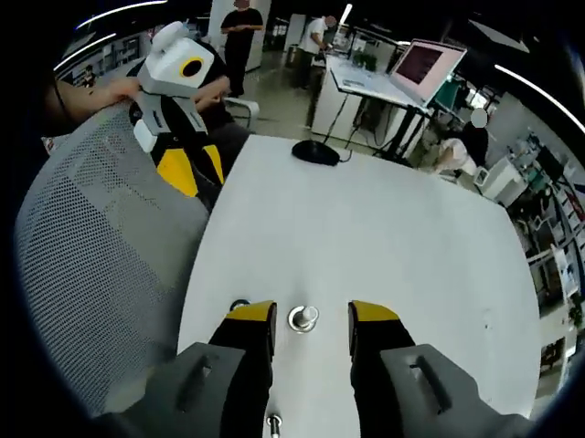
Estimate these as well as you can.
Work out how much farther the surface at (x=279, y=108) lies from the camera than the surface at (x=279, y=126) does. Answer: 347 mm farther.
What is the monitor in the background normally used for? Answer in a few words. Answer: Displaying images from a computer
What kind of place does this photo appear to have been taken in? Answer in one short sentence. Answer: It appears to be an indoor lab or office workspace.
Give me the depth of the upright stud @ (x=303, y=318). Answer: It's about 188 mm away.
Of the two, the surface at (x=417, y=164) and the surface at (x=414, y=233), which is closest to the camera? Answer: The closer one is the surface at (x=414, y=233).
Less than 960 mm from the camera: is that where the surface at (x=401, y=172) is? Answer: yep
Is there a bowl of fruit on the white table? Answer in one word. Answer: No
